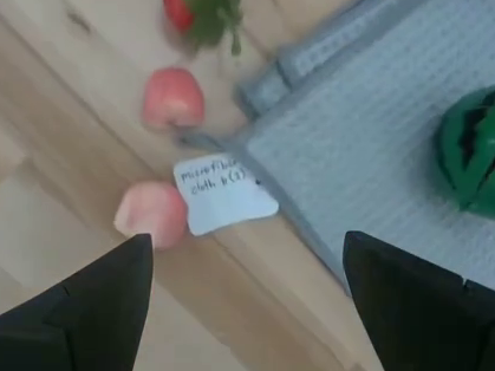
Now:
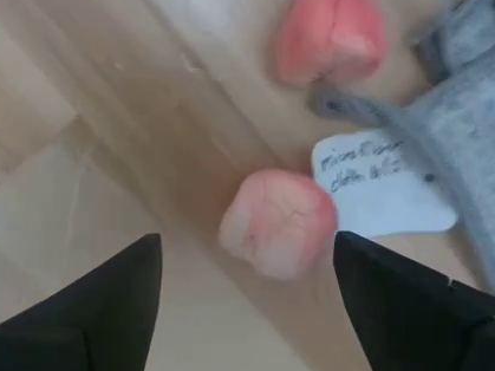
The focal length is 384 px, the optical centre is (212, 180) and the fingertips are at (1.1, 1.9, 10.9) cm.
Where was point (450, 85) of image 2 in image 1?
[259, 123]
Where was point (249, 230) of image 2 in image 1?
[133, 220]
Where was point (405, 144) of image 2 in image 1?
[239, 161]
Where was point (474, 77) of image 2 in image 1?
[272, 117]
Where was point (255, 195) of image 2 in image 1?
[135, 198]
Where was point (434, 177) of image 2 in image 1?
[260, 181]
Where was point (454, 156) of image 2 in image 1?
[267, 167]
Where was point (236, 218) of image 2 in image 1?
[124, 212]
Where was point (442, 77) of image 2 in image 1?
[254, 118]
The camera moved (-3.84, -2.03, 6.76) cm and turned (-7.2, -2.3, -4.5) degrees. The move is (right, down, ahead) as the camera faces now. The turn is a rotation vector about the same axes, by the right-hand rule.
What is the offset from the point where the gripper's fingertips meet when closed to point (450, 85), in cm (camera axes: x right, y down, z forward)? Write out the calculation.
Same point in image 1: (259, 123)
Lens distortion: small
Without the rotation = (259, 123) rotated by (7.2, 2.3, 4.5) degrees = (283, 77)
Disparity in x = 283 - 450 = -167 px
Pixels from centre = 283 - 212 = 71 px
Depth = (focal length * move right - pixels from centre * move ahead) / disparity = (384 * (-3.84) - 71 * 6.76) / (-167) = (-1474.56 - 479.96) / (-167) = -1954.52 / (-167) = 11.7 cm
Right of the camera = (x - centre x) * depth / focal length = (450 - 212) * 11.7 / 384 = 7.3 cm
Down from the camera = (y - centre y) * depth / focal length = (85 - 180) * 11.7 / 384 = -2.9 cm
From the fingertips = (right, down, depth) - fingertips = (7.3, -2.9, 11.7) - (1.1, 1.9, 10.9) = (6.2, -4.8, 0.8) cm
Would the fingertips close on that exact spot? no
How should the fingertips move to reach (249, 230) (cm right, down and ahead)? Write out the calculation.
Same point in image 1: (133, 220)
Lens distortion: small
Without the rotation = (133, 220) rotated by (7.2, 2.3, 4.5) degrees = (148, 166)
Disparity in x = 148 - 249 = -101 px
Pixels from centre = 148 - 212 = -64 px
Depth = (focal length * move right - pixels from centre * move ahead) / disparity = (384 * (-3.84) - (-64) * 6.76) / (-101) = (-1474.56 - (-432.64)) / (-101) = -1041.92 / (-101) = 10.3 cm
Right of the camera = (x - centre x) * depth / focal length = (249 - 212) * 10.3 / 384 = 1.0 cm
Down from the camera = (y - centre y) * depth / focal length = (230 - 180) * 10.3 / 384 = 1.3 cm
From the fingertips = (right, down, depth) - fingertips = (1.0, 1.3, 10.3) - (1.1, 1.9, 10.9) = (-0.1, -0.6, -0.6) cm
Would the fingertips close on that exact spot? yes
